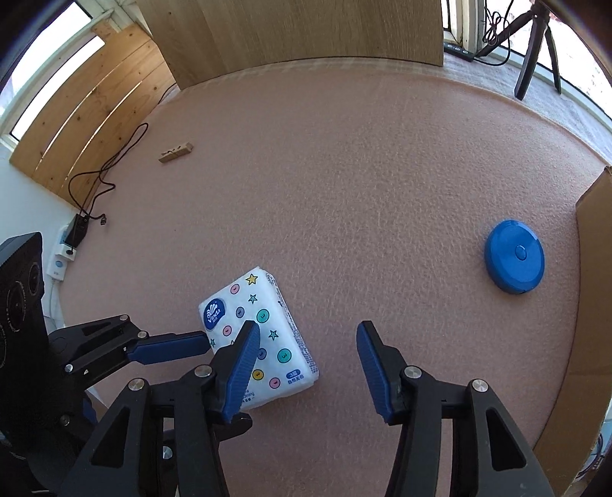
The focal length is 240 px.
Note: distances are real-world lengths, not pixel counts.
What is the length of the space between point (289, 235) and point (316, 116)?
0.452 ft

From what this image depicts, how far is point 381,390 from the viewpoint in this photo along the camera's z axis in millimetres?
72

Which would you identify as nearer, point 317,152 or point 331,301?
point 331,301

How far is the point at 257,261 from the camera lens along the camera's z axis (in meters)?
0.171

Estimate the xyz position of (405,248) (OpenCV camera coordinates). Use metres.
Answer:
(0.063, -0.011, 0.143)

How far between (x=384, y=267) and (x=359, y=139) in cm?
11.7

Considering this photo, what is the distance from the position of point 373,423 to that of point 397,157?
0.191 meters

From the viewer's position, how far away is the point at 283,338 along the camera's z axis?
121 millimetres

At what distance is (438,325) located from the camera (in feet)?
0.403

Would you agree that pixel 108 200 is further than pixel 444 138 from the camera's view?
Yes

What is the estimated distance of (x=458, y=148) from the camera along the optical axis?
0.152 metres

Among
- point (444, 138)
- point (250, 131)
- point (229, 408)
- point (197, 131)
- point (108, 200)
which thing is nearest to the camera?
point (229, 408)

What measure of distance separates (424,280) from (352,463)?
126mm

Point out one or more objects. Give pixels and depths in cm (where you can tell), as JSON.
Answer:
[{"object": "cardboard box", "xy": [588, 306]}, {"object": "tissue pack", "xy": [264, 329], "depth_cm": 12.5}]

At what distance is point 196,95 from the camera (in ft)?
1.107

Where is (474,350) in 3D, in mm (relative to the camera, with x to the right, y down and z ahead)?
(102, 52, 111)

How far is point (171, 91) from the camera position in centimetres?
42.0

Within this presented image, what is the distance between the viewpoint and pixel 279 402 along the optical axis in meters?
0.135
